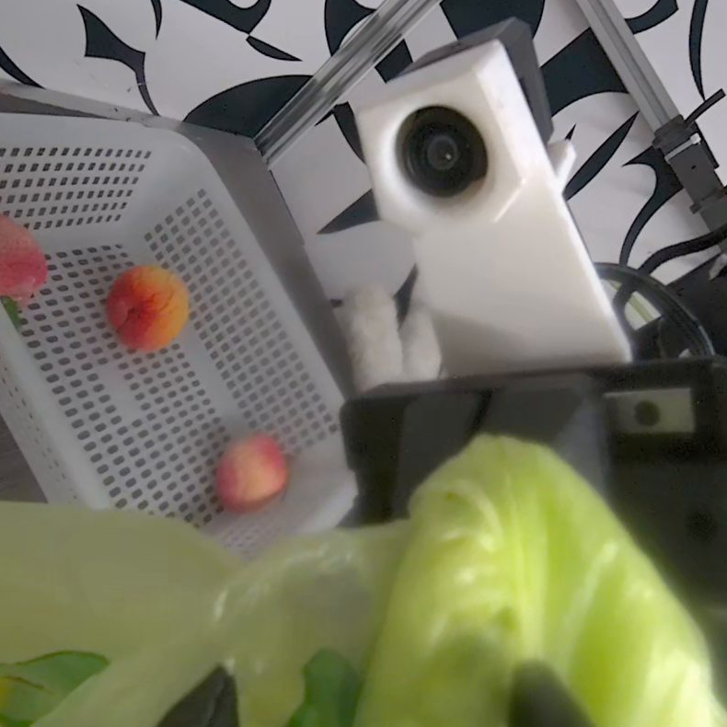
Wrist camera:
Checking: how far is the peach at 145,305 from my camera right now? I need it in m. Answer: 0.514 metres
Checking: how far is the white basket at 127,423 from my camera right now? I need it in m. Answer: 0.511 metres
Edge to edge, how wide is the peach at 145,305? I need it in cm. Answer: 6.5 centimetres
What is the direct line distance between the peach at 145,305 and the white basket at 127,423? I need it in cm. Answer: 9.3 centimetres
